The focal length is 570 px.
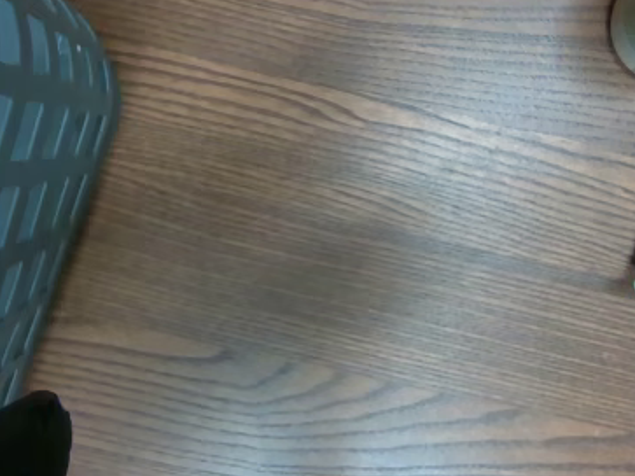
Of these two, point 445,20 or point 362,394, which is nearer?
point 445,20

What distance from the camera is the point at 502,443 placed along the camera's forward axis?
0.345 meters

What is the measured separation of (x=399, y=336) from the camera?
1.116 feet

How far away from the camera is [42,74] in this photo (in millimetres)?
214

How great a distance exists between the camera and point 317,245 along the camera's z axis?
33.6 centimetres

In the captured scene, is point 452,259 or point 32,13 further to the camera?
point 452,259

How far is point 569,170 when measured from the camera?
0.317 meters

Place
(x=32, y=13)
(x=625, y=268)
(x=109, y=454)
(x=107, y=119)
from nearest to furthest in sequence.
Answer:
1. (x=32, y=13)
2. (x=107, y=119)
3. (x=625, y=268)
4. (x=109, y=454)

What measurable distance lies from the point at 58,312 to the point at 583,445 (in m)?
0.330

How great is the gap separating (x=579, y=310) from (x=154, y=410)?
26.5cm

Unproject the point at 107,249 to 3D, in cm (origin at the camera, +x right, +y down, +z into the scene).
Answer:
(-12.2, 0.6, 34.7)

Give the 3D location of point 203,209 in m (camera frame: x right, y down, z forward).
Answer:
(-0.065, -0.017, 0.339)

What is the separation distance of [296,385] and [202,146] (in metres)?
0.153

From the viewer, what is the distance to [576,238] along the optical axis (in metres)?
0.322

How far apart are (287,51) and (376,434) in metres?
0.234

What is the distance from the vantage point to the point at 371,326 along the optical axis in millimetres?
341

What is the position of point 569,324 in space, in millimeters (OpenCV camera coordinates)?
(152, 52, 330)

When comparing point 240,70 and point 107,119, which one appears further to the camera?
point 240,70

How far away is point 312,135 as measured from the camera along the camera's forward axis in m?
0.327

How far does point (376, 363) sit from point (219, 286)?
0.344ft

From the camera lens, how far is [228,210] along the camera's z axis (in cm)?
33.7

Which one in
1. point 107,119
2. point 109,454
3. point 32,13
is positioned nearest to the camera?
point 32,13

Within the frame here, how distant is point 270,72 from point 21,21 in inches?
5.73
